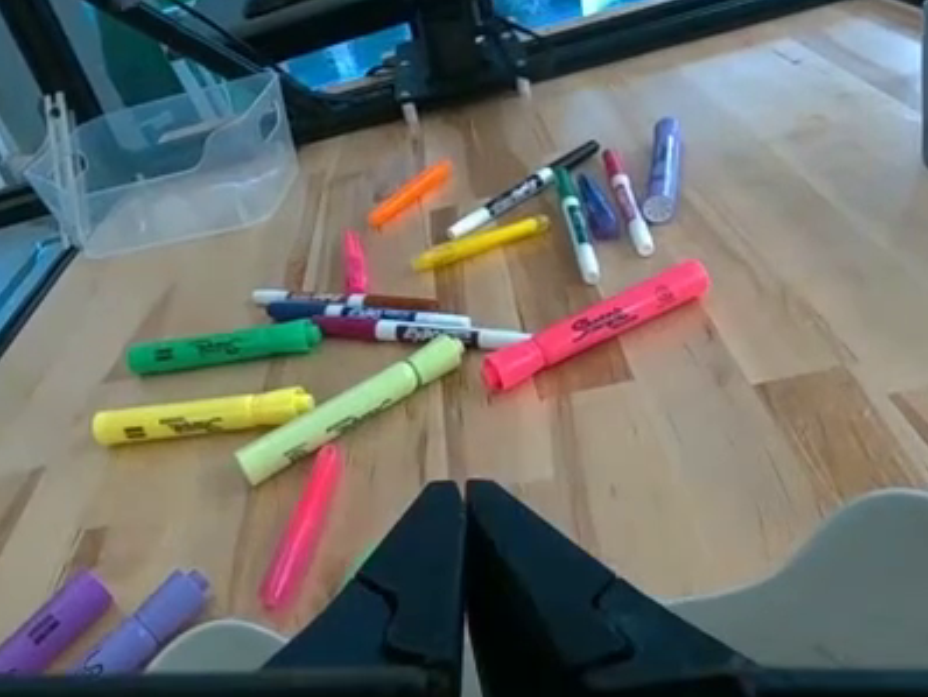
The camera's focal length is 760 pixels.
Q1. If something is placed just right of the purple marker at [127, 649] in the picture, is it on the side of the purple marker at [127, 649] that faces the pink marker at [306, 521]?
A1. yes

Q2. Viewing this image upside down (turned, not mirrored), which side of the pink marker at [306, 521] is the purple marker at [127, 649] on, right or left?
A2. right

